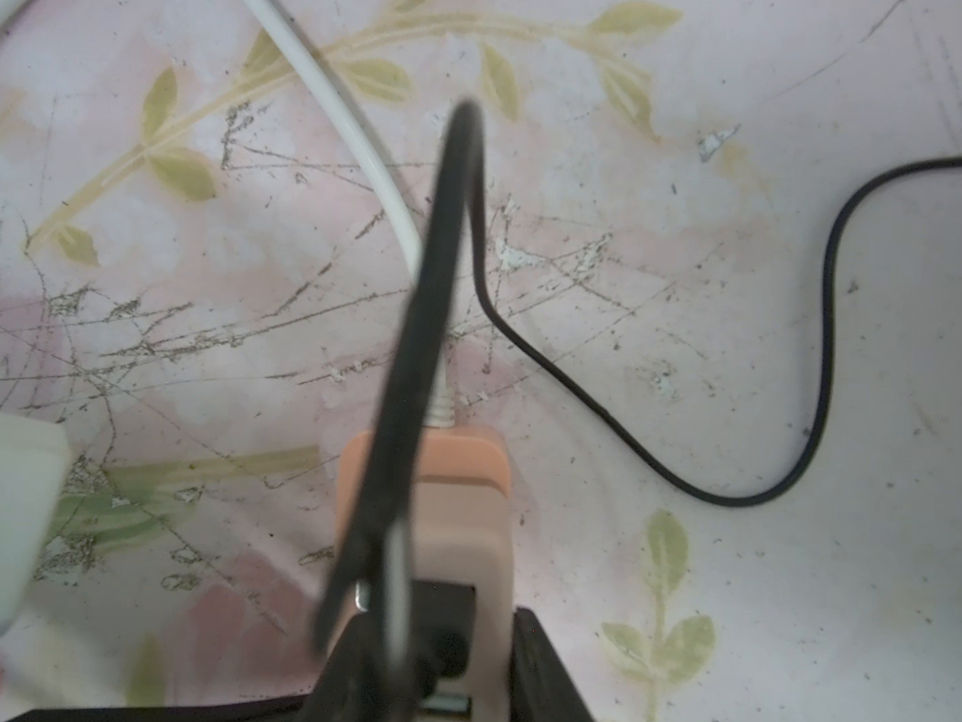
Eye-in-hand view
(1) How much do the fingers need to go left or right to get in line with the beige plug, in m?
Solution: right: 0.004 metres
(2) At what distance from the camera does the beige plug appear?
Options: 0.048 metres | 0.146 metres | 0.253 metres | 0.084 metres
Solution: 0.084 metres
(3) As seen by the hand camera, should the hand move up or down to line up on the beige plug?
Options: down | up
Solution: up
